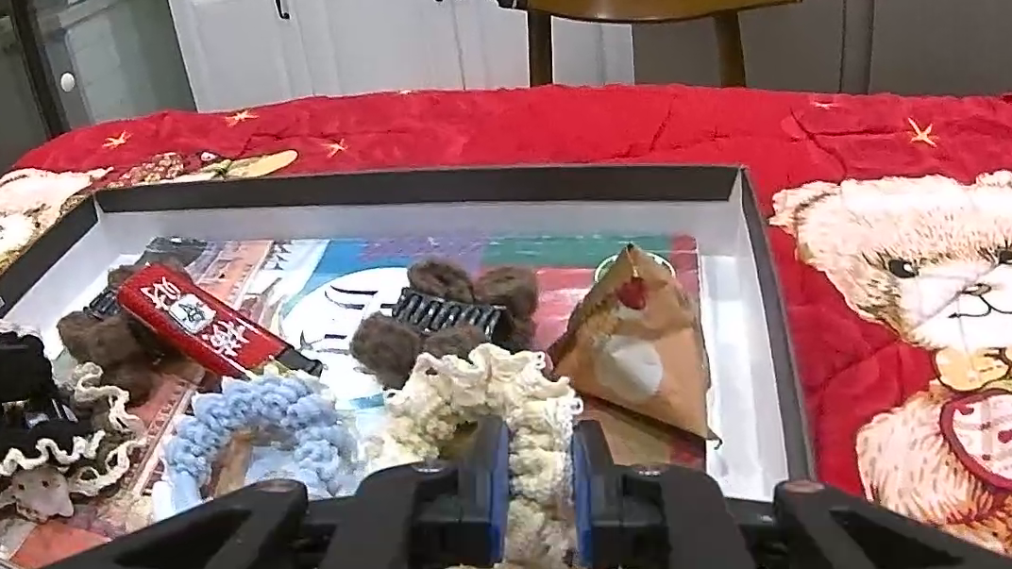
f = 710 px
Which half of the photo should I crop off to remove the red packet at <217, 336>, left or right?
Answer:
left
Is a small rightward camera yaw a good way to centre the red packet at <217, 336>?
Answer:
no
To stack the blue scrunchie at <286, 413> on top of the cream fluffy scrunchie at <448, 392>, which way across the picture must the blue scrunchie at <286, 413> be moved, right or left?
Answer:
right
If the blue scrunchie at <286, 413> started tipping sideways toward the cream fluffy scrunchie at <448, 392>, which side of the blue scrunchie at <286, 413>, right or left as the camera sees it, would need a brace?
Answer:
right
